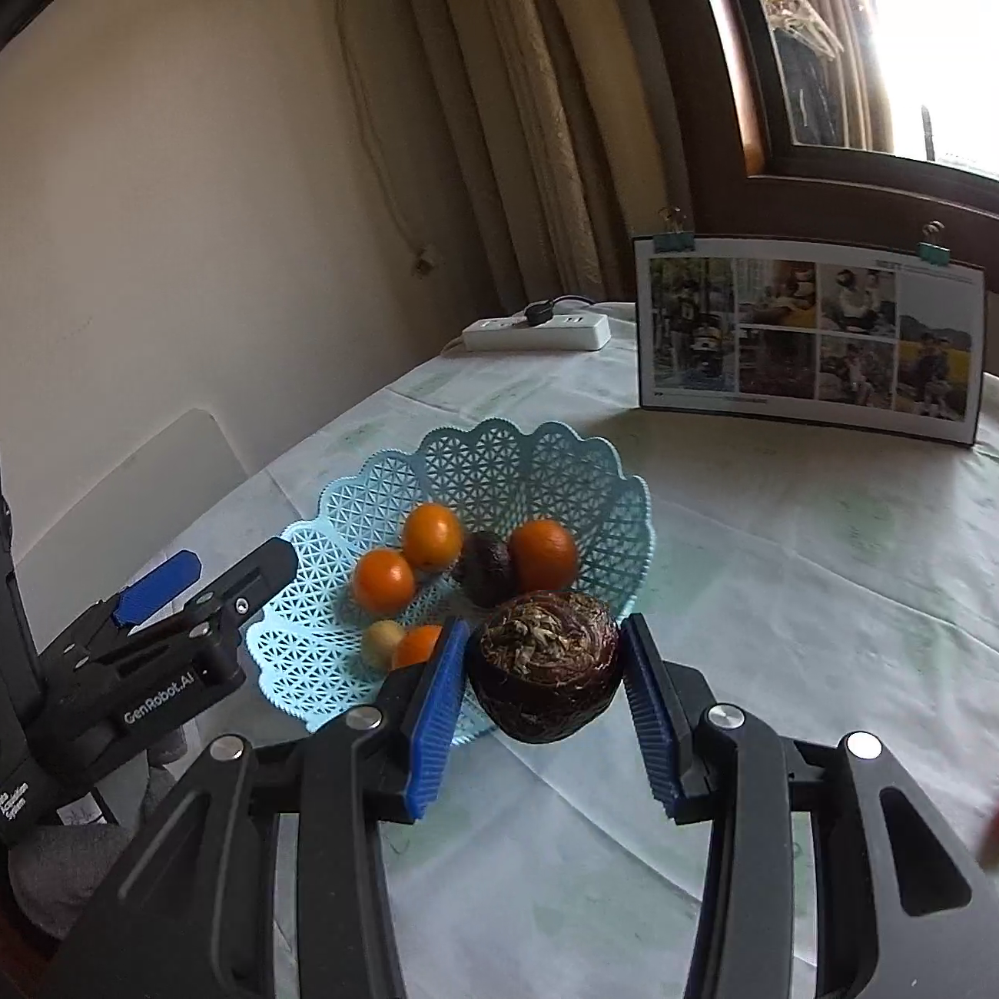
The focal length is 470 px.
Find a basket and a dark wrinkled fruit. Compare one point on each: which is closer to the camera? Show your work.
Basket: at (499, 476), depth ≈ 30.5 cm
Dark wrinkled fruit: at (542, 664), depth ≈ 10.3 cm
Compare the depths: 10.3 < 30.5
Closer: dark wrinkled fruit
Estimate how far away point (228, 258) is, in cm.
55.6
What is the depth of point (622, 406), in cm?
39.6
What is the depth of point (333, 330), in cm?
73.5
